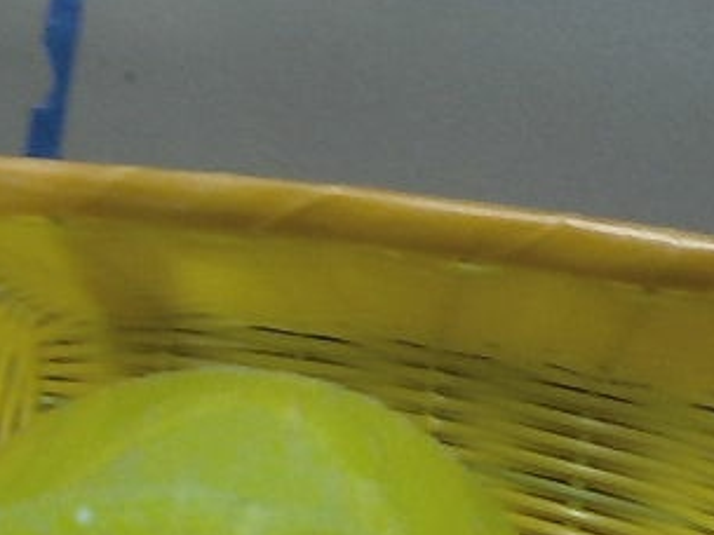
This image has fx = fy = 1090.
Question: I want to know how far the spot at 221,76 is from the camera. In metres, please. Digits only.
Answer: 0.288

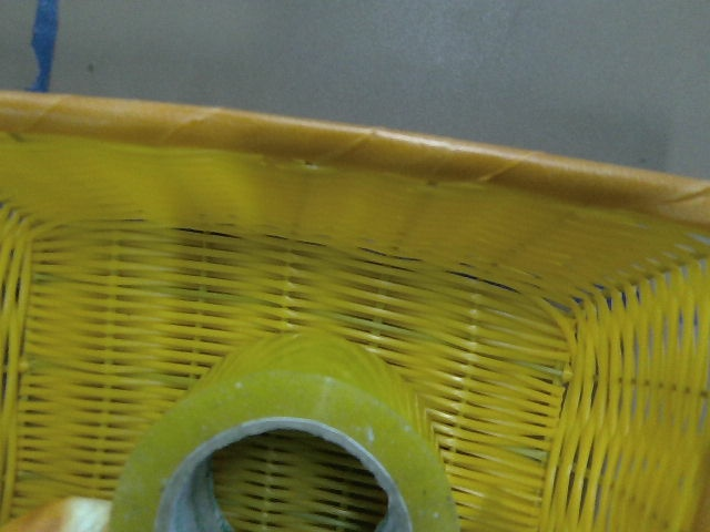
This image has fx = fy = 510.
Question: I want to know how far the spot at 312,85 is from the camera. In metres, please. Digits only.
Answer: 0.208

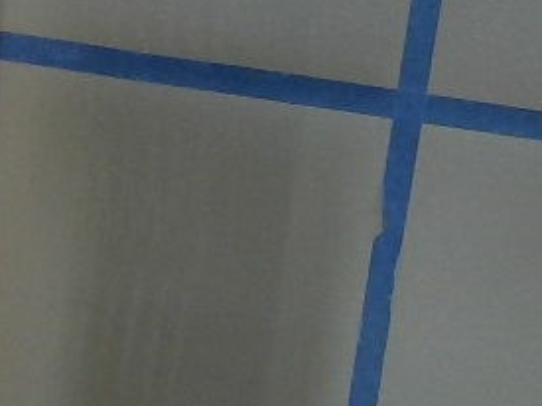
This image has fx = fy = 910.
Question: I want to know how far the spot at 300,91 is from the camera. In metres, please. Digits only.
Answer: 0.313

